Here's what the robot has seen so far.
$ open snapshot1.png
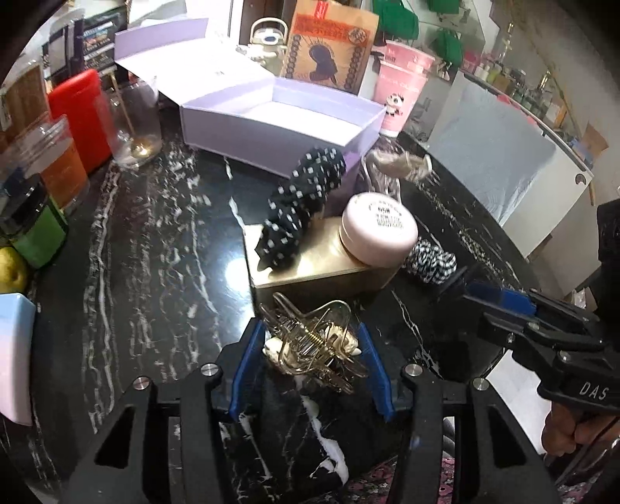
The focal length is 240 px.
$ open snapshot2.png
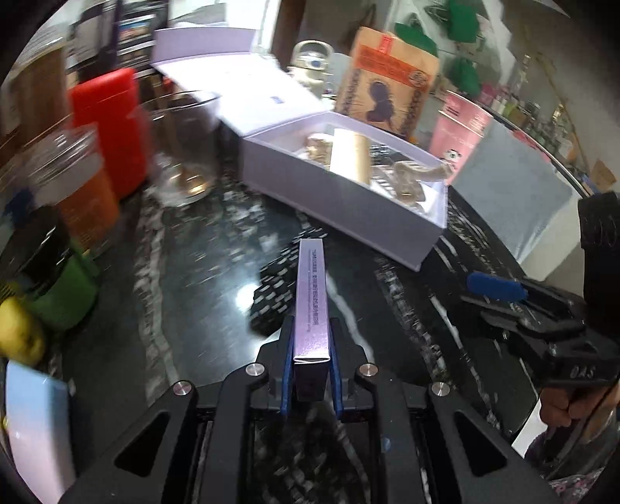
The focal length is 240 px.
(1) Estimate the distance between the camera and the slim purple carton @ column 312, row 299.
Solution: 11.6 cm
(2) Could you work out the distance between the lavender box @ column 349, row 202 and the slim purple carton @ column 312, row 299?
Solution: 13.4 cm
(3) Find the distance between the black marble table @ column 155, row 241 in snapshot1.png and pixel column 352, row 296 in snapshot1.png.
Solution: 17.2 cm
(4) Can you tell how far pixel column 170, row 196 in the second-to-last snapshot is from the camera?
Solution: 20.9 cm
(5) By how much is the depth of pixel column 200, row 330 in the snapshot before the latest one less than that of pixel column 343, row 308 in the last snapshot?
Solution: 4.4 cm
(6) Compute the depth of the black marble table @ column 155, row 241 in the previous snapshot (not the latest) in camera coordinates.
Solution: 17.6 cm
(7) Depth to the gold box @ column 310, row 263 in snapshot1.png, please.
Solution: 14.0 cm
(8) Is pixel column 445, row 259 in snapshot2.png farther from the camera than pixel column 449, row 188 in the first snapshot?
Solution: No
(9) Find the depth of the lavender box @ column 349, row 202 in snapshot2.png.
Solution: 22.0 cm
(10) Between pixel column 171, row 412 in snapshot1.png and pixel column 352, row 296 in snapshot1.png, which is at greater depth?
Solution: Pixel column 352, row 296 in snapshot1.png
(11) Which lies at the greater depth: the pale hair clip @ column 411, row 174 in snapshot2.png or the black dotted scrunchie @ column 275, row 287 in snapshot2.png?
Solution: The pale hair clip
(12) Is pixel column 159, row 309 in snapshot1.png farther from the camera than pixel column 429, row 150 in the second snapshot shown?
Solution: No
